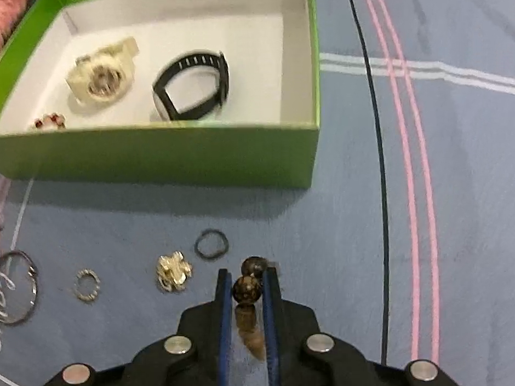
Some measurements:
**Seen from the camera, which is farther off, the gold charm at pixel (173, 270) or the black watch at pixel (192, 60)?**
The black watch.

**Confirm or deny: the gold charm at pixel (173, 270) is wider than 0.01 metres. Reply YES or NO.**
YES.

**What is the distance between the green box at pixel (247, 3) and the black watch at pixel (192, 60), measured point to point, in m?**
Approximately 0.098 metres.

**What's the depth of the green box at pixel (247, 3) in this frame, in m?**
Approximately 0.299 metres.

